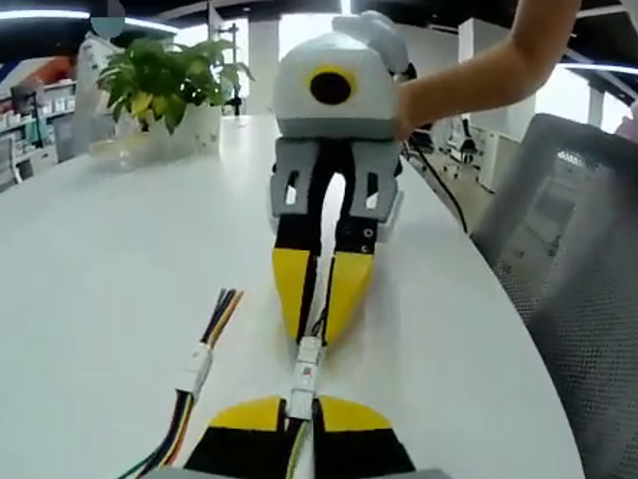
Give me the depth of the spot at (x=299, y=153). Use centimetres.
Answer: It's 19.3 cm away.
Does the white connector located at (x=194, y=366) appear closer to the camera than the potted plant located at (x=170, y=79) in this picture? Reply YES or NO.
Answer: YES
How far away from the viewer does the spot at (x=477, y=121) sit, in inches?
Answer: The depth is 163.5 in.
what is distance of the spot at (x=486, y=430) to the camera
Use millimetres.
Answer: Somewhere near 116 mm.
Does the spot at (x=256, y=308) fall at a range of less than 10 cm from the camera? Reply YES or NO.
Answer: NO
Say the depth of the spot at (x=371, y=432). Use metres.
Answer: That's 0.075 m.
